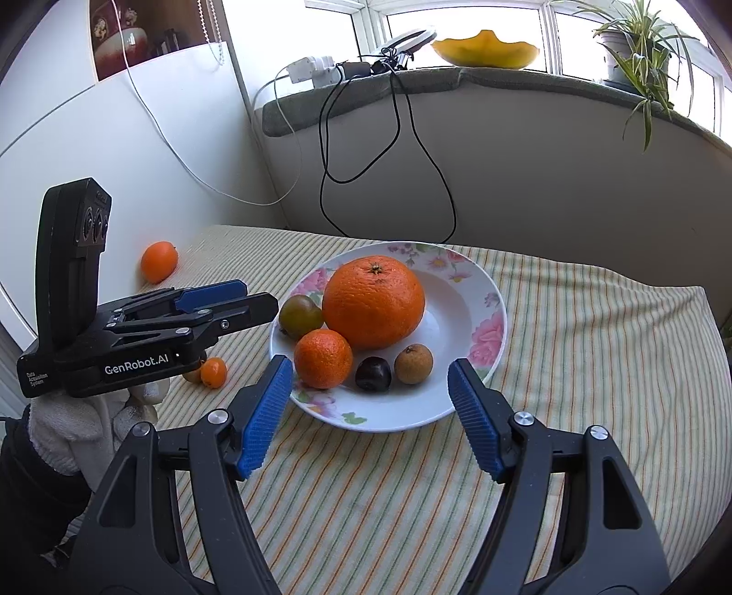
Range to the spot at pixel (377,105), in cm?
39.2 cm from the camera.

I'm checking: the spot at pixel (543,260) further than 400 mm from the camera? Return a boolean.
false

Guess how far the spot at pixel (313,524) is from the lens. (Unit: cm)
It's roughly 12.5 cm from the lens.

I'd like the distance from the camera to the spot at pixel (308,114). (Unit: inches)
17.8 in, roughly.

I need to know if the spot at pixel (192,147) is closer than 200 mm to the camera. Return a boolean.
false

